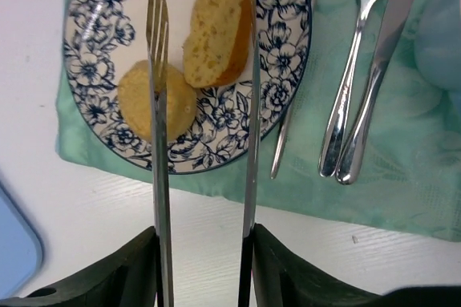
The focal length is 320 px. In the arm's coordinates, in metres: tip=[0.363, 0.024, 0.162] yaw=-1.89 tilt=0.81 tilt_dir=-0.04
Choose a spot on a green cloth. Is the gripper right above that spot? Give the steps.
Green cloth: at (412, 187)
Spot straight below the gripper: (254, 197)
Gap right in the picture ~ 0.122 m
Gap up in the picture ~ 0.009 m
Picture right, in the arm's axes = (cos(yaw), sin(yaw)) = (cos(-1.89), sin(-1.89)) = (-0.314, -0.949)
Picture up, in the arm's axes = (-sin(yaw), cos(yaw)) = (0.949, -0.314)
Move = gap right * picture right + gap up * picture up = 0.122 * (-0.314, -0.949) + 0.009 * (0.949, -0.314) = (-0.030, -0.119) m
Target = tip + move = (0.363, 0.024) + (-0.030, -0.119) = (0.333, -0.095) m
Distance to move = sqrt((-0.030)**2 + (-0.119)**2) = 0.123 m
Lined up (within 0.02 m)? 0.123 >= 0.02, so no
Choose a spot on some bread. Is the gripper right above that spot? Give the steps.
Bread: at (216, 43)
Spot straight below the gripper: (254, 197)
Gap right in the picture ~ -0.019 m
Gap up in the picture ~ 0.115 m
Picture right, in the arm's axes = (cos(yaw), sin(yaw)) = (cos(-1.89), sin(-1.89)) = (-0.314, -0.949)
Picture up, in the arm's axes = (-sin(yaw), cos(yaw)) = (0.949, -0.314)
Move = gap right * picture right + gap up * picture up = -0.019 * (-0.314, -0.949) + 0.115 * (0.949, -0.314) = (0.115, -0.018) m
Target = tip + move = (0.363, 0.024) + (0.115, -0.018) = (0.478, 0.006) m
Distance to move = sqrt(0.115**2 + (-0.018)**2) = 0.116 m
Lined up (within 0.02 m)? 0.116 >= 0.02, so no
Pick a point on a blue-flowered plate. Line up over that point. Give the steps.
Blue-flowered plate: at (106, 25)
Spot straight below the gripper: (254, 197)
Gap right in the picture ~ -0.132 m
Gap up in the picture ~ 0.154 m
Picture right, in the arm's axes = (cos(yaw), sin(yaw)) = (cos(-1.89), sin(-1.89)) = (-0.314, -0.949)
Picture up, in the arm's axes = (-sin(yaw), cos(yaw)) = (0.949, -0.314)
Move = gap right * picture right + gap up * picture up = -0.132 * (-0.314, -0.949) + 0.154 * (0.949, -0.314) = (0.188, 0.077) m
Target = tip + move = (0.363, 0.024) + (0.188, 0.077) = (0.551, 0.101) m
Distance to move = sqrt(0.188**2 + 0.077**2) = 0.203 m
Already lined up (within 0.02 m)? 0.203 >= 0.02, so no
